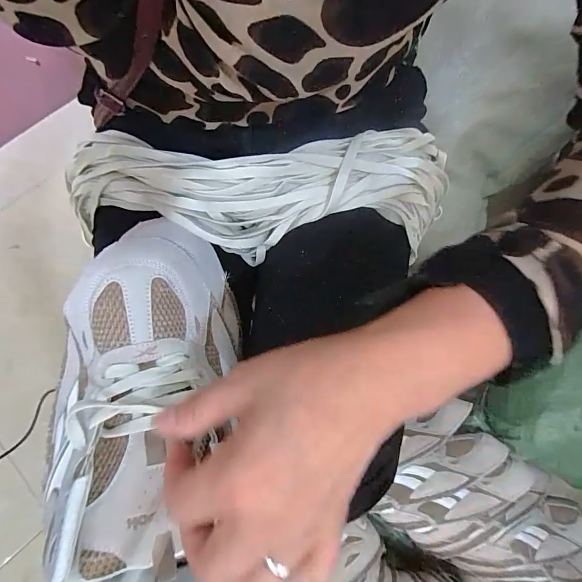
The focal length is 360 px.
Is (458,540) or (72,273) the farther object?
(72,273)

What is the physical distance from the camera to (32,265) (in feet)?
2.403

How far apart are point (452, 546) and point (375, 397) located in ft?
1.624

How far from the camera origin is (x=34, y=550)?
595 millimetres

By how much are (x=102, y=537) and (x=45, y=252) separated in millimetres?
727

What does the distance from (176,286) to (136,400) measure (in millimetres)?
79

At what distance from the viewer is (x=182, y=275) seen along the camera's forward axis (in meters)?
0.254

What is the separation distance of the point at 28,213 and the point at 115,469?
81.0 centimetres

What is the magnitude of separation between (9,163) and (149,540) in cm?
96.5

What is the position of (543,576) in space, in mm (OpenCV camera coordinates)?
(340, 388, 479)

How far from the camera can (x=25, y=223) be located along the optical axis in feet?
2.562

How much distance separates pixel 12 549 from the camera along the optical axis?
58.0cm

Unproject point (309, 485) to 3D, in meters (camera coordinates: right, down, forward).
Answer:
(0.007, 0.080, 0.143)

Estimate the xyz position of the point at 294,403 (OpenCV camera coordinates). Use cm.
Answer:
(0.1, 4.8, 14.8)

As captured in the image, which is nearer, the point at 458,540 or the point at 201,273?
the point at 201,273

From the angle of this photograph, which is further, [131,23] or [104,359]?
[104,359]

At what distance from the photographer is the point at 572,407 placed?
462mm

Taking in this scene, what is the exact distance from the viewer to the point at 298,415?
14.6 centimetres

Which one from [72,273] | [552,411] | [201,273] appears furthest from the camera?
[72,273]

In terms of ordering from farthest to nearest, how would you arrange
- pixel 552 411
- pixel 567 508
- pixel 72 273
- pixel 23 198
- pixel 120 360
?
pixel 23 198 → pixel 72 273 → pixel 567 508 → pixel 552 411 → pixel 120 360

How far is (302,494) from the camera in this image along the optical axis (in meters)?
0.142

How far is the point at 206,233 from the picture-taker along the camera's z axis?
292mm

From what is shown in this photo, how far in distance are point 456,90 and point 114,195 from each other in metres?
0.457
